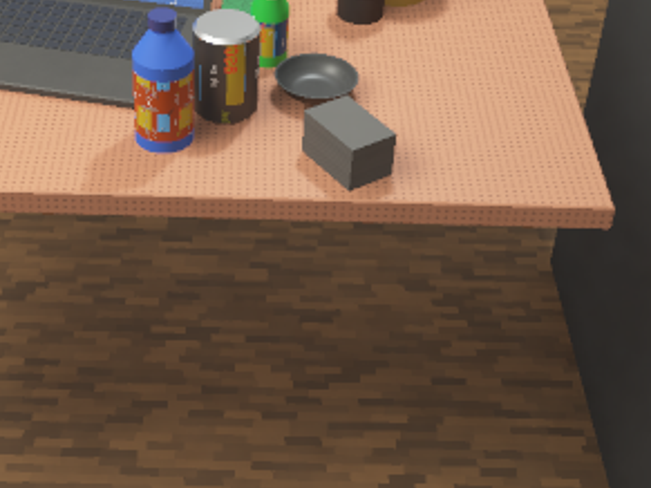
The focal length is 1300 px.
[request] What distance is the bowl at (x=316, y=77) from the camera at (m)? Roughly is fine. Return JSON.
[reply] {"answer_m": 1.5}
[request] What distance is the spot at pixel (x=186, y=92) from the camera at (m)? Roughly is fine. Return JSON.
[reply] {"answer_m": 1.4}
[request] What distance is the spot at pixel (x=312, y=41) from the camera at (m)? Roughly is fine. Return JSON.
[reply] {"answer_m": 1.6}
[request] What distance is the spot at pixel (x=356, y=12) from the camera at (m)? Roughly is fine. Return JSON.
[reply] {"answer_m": 1.6}
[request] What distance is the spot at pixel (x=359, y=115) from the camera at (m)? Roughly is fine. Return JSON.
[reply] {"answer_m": 1.4}
